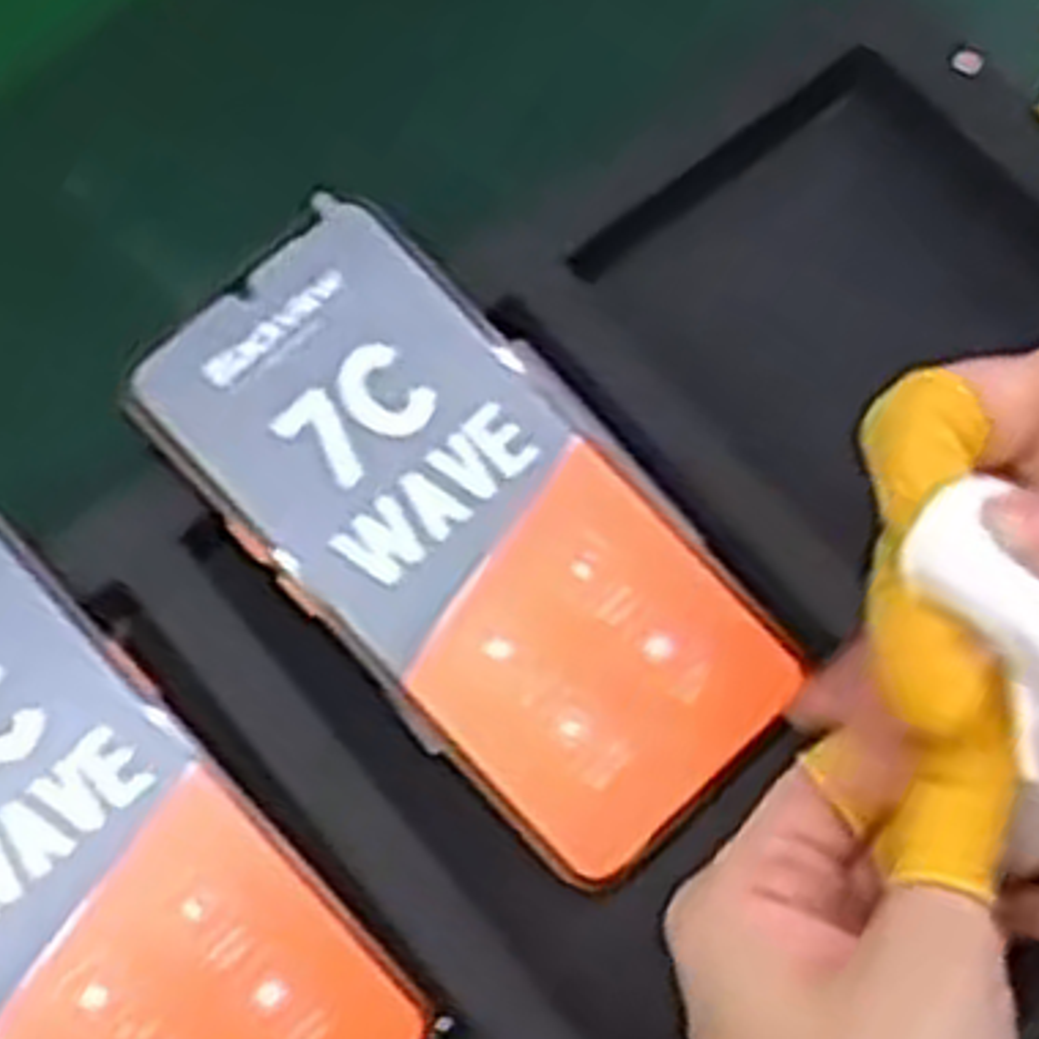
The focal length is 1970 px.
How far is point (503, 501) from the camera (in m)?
0.455
